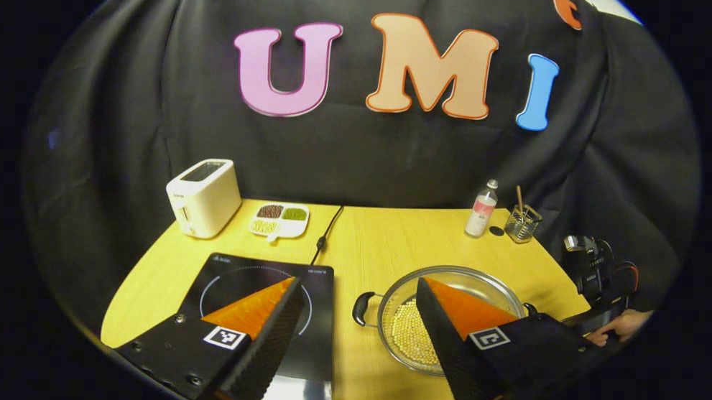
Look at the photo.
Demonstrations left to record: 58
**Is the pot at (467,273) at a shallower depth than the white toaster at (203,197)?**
yes

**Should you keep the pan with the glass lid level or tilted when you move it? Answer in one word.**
Level

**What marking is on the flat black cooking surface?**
It has a thin, light-coloured circle marked on it.

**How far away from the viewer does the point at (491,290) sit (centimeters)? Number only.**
34.9

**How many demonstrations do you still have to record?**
I still have 58 demonstrations to record.

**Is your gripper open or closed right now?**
It is open.

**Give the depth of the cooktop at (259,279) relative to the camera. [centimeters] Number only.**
37.6

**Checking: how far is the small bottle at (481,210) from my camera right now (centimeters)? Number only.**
54.8

